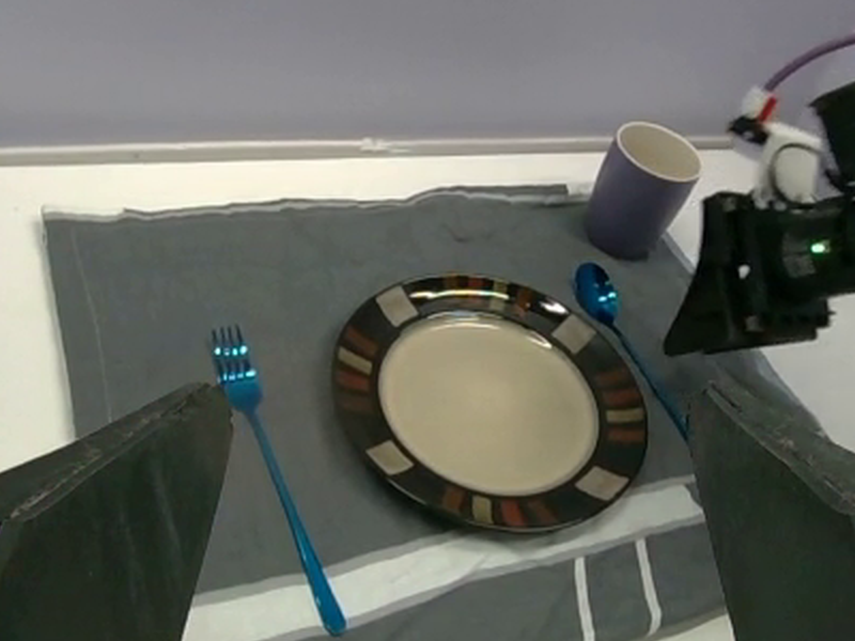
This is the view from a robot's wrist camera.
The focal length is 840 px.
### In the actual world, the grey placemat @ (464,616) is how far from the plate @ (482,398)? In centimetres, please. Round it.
16 cm

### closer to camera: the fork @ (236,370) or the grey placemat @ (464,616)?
The grey placemat

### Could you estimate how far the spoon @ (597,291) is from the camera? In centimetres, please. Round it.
68 cm

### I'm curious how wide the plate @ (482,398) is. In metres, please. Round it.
0.22 m

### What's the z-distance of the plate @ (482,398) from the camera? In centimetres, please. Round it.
58 cm

